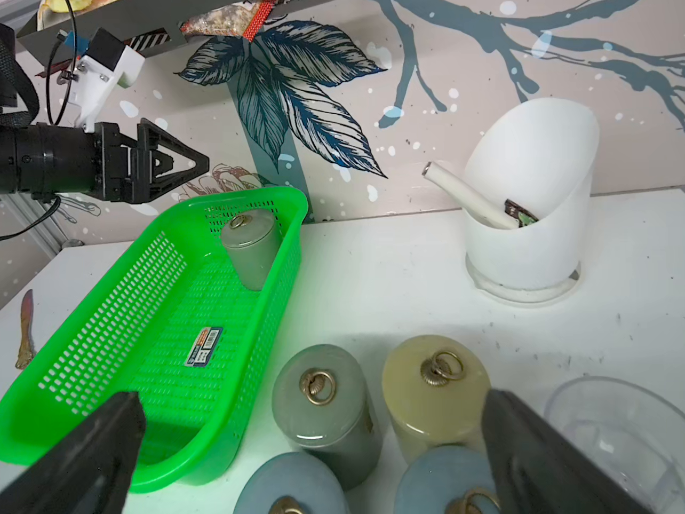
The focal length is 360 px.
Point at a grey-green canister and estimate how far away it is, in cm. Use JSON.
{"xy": [323, 410], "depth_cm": 27.3}
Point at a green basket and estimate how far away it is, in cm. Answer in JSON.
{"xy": [170, 290], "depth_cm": 56.3}
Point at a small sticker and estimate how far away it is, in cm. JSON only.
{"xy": [198, 357], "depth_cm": 45.9}
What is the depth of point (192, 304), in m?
0.543
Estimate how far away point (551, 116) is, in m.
0.363
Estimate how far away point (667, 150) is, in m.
0.486
